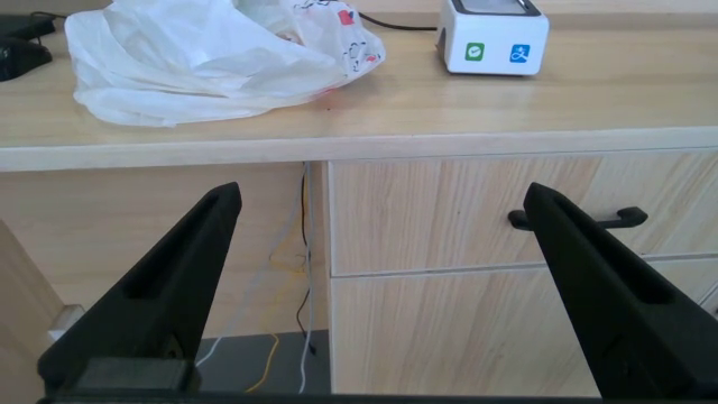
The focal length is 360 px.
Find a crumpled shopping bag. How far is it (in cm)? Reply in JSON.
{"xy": [213, 62], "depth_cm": 23.8}
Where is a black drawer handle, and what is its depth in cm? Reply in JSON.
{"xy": [629, 213], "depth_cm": 34.9}
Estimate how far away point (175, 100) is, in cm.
28.7
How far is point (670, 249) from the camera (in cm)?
41.7
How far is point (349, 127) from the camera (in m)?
0.300
